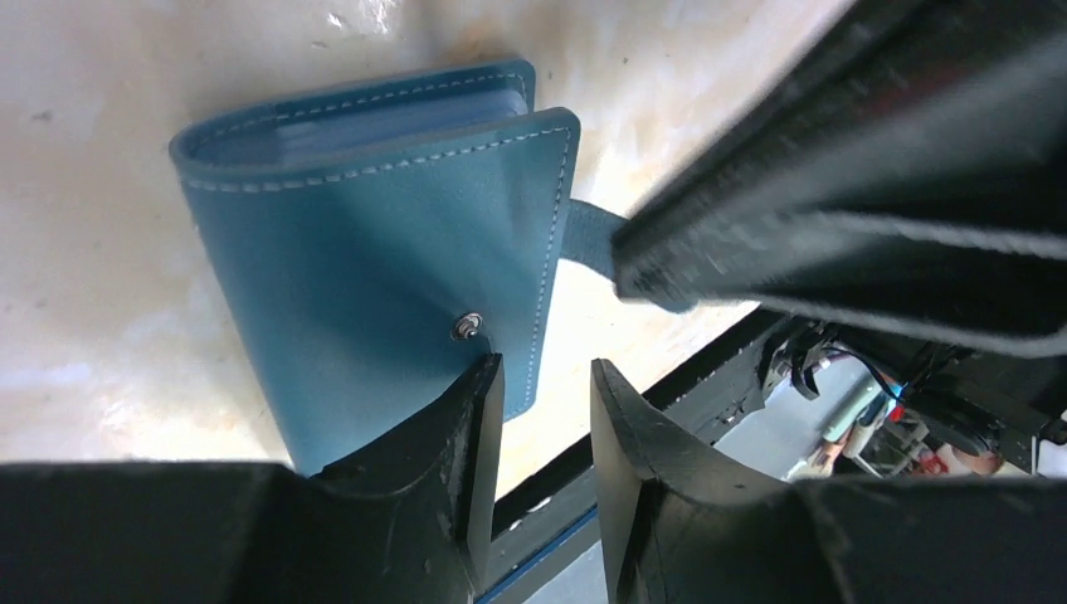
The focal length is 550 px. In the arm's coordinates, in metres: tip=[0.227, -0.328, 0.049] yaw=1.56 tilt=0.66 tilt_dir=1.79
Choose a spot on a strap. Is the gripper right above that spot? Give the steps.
Strap: at (586, 234)
Spot straight below the gripper: (523, 353)
Gap right in the picture ≈ 0.022 m
Gap up in the picture ≈ 0.031 m
Picture right, in the arm's axes = (cos(yaw), sin(yaw)) = (cos(1.56), sin(1.56)) = (0.011, 1.000)
Picture up, in the arm's axes = (-sin(yaw), cos(yaw)) = (-1.000, 0.011)
Move = gap right * picture right + gap up * picture up = 0.022 * (0.011, 1.000) + 0.031 * (-1.000, 0.011) = (-0.031, 0.022) m
Goal = tip + move = (0.227, -0.328) + (-0.031, 0.022) = (0.196, -0.306) m
Length of the move = sqrt((-0.031)^2 + 0.022^2) = 0.038 m
Lined up (within 0.02 m)? 0.038 >= 0.02, so no
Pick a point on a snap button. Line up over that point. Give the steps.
Snap button: at (469, 325)
Spot straight below the gripper: (523, 353)
Gap right in the picture ≈ -0.016 m
Gap up in the picture ≈ 0.021 m
Picture right, in the arm's axes = (cos(yaw), sin(yaw)) = (cos(1.56), sin(1.56)) = (0.011, 1.000)
Picture up, in the arm's axes = (-sin(yaw), cos(yaw)) = (-1.000, 0.011)
Move = gap right * picture right + gap up * picture up = -0.016 * (0.011, 1.000) + 0.021 * (-1.000, 0.011) = (-0.021, -0.016) m
Goal = tip + move = (0.227, -0.328) + (-0.021, -0.016) = (0.206, -0.344) m
Length of the move = sqrt((-0.021)^2 + (-0.016)^2) = 0.026 m
Lined up before moving (within 0.02 m)? 0.026 >= 0.02, so no
